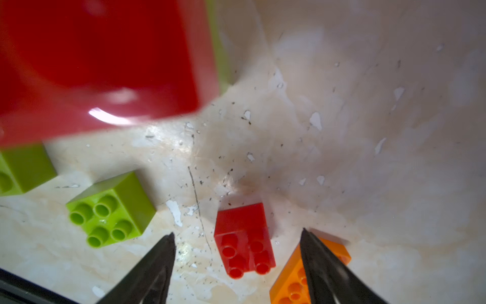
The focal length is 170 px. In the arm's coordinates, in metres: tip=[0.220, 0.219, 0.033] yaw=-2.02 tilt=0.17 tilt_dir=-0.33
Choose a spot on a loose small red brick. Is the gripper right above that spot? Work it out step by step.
Loose small red brick: at (244, 247)
Spot straight below the gripper: (238, 239)
Error right in the picture ≈ 0.003 m
Error up in the picture ≈ -0.006 m
Picture right, in the arm's axes = (cos(yaw), sin(yaw)) = (cos(-2.02), sin(-2.02)) = (-0.434, -0.901)
Picture up, in the arm's axes = (-sin(yaw), cos(yaw)) = (0.901, -0.434)
Move = error right * picture right + error up * picture up = 0.003 * (-0.434, -0.901) + (-0.006) * (0.901, -0.434) = (-0.007, 0.000) m
Target = tip + move = (0.220, 0.219) + (-0.007, 0.000) = (0.213, 0.219) m
Length of the move = sqrt((-0.007)^2 + 0.000^2) = 0.007 m
Lined up (within 0.02 m)? 0.007 < 0.02, so yes
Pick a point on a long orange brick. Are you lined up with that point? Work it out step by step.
Long orange brick: at (289, 284)
Spot straight below the gripper: (238, 239)
Error right in the picture ≈ 0.037 m
Error up in the picture ≈ -0.050 m
Picture right, in the arm's axes = (cos(yaw), sin(yaw)) = (cos(-2.02), sin(-2.02)) = (-0.434, -0.901)
Picture up, in the arm's axes = (-sin(yaw), cos(yaw)) = (0.901, -0.434)
Move = error right * picture right + error up * picture up = 0.037 * (-0.434, -0.901) + (-0.050) * (0.901, -0.434) = (-0.061, -0.012) m
Target = tip + move = (0.220, 0.219) + (-0.061, -0.012) = (0.159, 0.207) m
Length of the move = sqrt((-0.061)^2 + (-0.012)^2) = 0.062 m
Lined up (within 0.02 m)? 0.062 >= 0.02, so no
